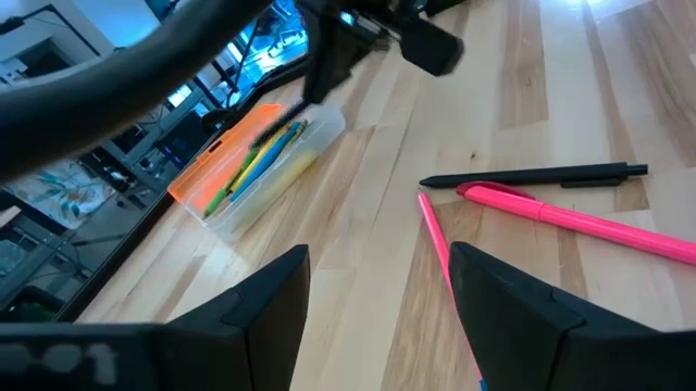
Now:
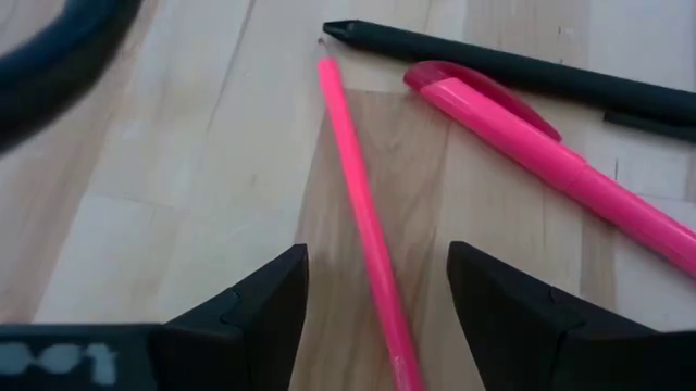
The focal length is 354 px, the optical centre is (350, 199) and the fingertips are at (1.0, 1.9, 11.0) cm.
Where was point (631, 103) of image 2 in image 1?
[570, 176]
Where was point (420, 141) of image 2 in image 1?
[469, 217]
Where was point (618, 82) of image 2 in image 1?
[563, 168]
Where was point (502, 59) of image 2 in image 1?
[508, 174]
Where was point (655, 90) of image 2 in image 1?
[584, 167]
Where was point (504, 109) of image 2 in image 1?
[501, 192]
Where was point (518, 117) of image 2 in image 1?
[509, 194]
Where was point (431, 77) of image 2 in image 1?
[467, 188]
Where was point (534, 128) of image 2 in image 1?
[520, 197]
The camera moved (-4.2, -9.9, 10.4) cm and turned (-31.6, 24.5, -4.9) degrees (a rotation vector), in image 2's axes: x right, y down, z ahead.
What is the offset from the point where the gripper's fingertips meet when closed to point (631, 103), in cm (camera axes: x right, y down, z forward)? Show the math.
In image 1: (570, 176)
Lens distortion: small
With the camera's turn undone = (570, 176) rotated by (31.6, -24.5, 4.9) degrees = (424, -15)
Parallax in x = 424 - 631 = -207 px
Pixels from centre = 424 - 350 = 74 px
Depth = (focal length * move right - pixels from centre * move ahead) / parallax = (354 * (-4.2) - 74 * 10.4) / (-207) = (-1486.8 - 769.6) / (-207) = -2256.4 / (-207) = 10.9 cm
Right of the camera: about 8.8 cm
Down from the camera: about -3.0 cm
Offset = (right, down, depth) - fingertips = (8.8, -3.0, 10.9) - (1.0, 1.9, 11.0) = (7.8, -4.9, -0.1) cm
Would closing now pinch that exact spot? no
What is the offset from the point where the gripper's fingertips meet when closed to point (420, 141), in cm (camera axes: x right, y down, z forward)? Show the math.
In image 1: (469, 217)
Lens distortion: small
With the camera's turn undone = (469, 217) rotated by (31.6, -24.5, 4.9) degrees = (322, 12)
Parallax in y = 12 - 141 = -129 px
Pixels from centre = 12 - 199 = -187 px
Depth = (focal length * move down - pixels from centre * move ahead) / parallax = (354 * (-9.9) - (-187) * 10.4) / (-129) = (-3504.6 - (-1944.8)) / (-129) = -1559.8 / (-129) = 12.1 cm
Right of the camera = (x - centre x) * depth / focal length = (420 - 350) * 12.1 / 354 = 2.4 cm
Down from the camera = (y - centre y) * depth / focal length = (141 - 199) * 12.1 / 354 = -2.0 cm
Offset = (right, down, depth) - fingertips = (2.4, -2.0, 12.1) - (1.0, 1.9, 11.0) = (1.4, -3.9, 1.1) cm
Would closing now pinch that exact spot? no
